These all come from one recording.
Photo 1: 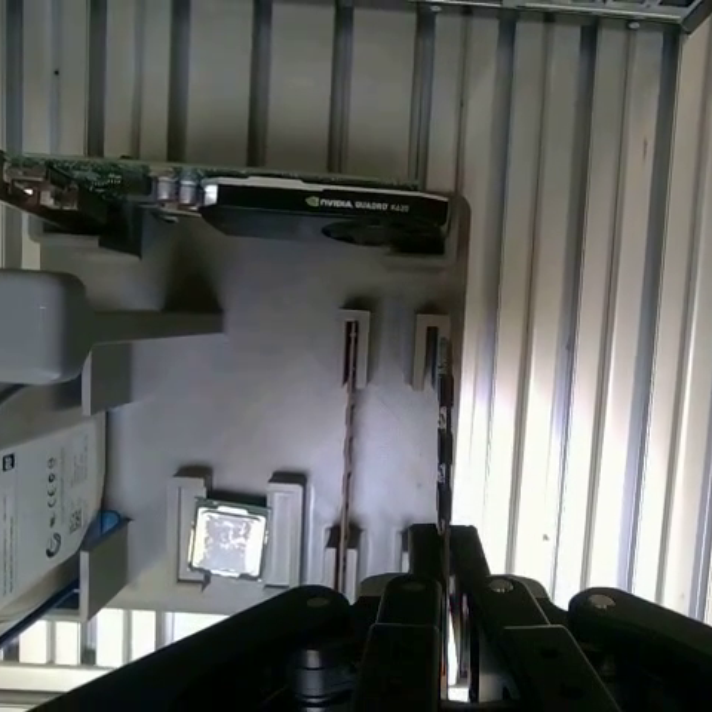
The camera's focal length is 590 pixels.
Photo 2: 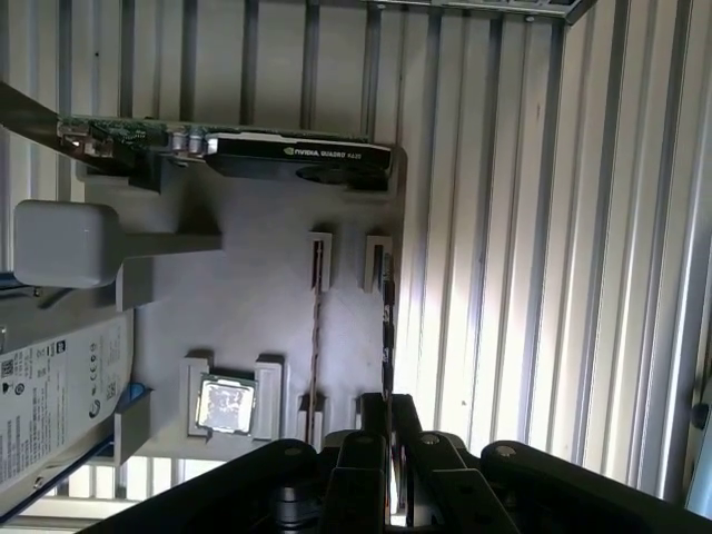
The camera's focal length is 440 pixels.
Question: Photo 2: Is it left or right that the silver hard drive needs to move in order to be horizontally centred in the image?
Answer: Right.

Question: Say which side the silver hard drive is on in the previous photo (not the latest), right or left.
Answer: Left.

